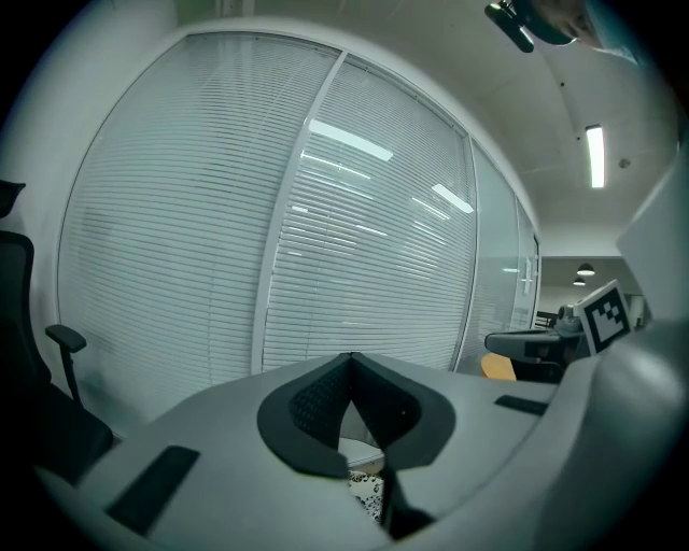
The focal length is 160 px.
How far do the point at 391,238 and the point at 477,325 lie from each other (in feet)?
2.870

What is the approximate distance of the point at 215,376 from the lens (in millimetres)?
400

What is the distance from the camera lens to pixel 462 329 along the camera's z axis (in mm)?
840

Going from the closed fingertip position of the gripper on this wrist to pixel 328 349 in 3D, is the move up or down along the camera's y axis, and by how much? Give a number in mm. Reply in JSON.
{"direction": "down", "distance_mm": 213}

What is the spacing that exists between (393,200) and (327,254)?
0.368 m

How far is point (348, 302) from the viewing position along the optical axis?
572 millimetres

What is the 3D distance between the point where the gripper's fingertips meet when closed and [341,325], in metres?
0.473

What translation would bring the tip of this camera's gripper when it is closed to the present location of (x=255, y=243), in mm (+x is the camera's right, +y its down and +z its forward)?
(-284, -148, 341)

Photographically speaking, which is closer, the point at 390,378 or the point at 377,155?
the point at 390,378

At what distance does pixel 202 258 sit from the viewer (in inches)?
15.34

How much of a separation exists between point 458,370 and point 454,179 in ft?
4.023

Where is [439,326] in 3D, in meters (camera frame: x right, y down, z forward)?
(0.492, 0.275, 0.771)

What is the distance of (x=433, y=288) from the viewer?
73.9cm

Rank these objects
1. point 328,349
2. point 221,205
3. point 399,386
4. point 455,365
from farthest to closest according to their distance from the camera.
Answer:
1. point 455,365
2. point 328,349
3. point 221,205
4. point 399,386

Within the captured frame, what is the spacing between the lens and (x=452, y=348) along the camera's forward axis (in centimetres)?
83.4

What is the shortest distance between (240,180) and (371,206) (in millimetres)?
467

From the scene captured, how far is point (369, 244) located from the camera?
0.596 m

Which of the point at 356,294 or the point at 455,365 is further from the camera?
the point at 455,365

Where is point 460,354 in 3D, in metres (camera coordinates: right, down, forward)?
(0.693, 0.489, 0.817)

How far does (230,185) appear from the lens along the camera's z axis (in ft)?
1.326

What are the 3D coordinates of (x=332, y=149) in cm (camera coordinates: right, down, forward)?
(-5.5, -47.3, 52.0)

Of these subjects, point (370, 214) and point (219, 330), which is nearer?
point (219, 330)

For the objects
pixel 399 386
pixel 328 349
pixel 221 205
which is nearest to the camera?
pixel 399 386

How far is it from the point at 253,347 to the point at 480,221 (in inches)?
55.31

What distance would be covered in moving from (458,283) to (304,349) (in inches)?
34.09

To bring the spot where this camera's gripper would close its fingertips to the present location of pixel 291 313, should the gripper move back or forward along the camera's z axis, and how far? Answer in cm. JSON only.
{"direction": "forward", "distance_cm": 39.0}

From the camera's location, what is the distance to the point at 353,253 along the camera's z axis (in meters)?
0.573
